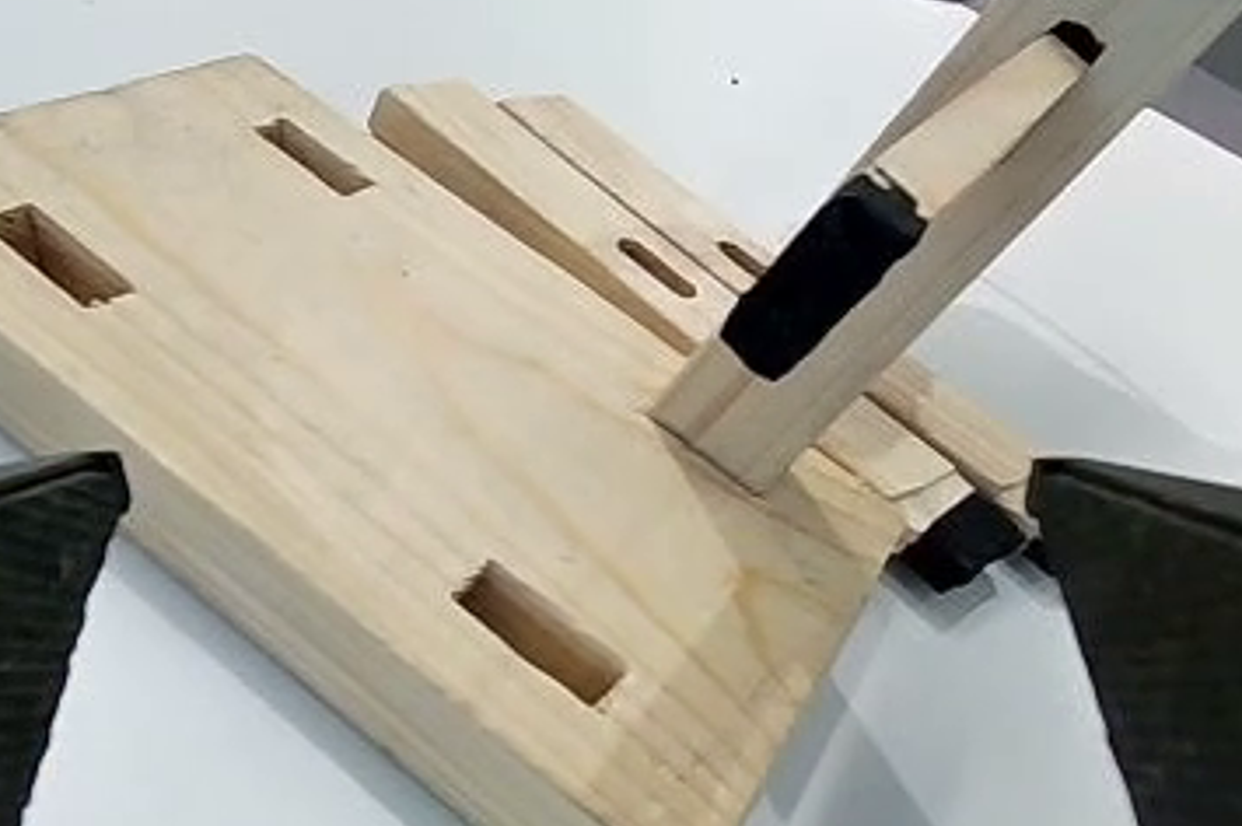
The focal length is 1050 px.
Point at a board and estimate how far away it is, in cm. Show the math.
Location: (302, 376)
Opposite edges: (23, 112), (781, 749)
Size in pixels = sqrt((781 - 23)^2 + (749 - 112)^2) = 990 px
True size: about 23.2 cm
Distance from the camera = focal length * true size / size in pixels = 1050 * 23.2 / 990 = 24.6 cm
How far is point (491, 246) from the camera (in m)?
0.297
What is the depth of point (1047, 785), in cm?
25.8
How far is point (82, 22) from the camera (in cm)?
35.1
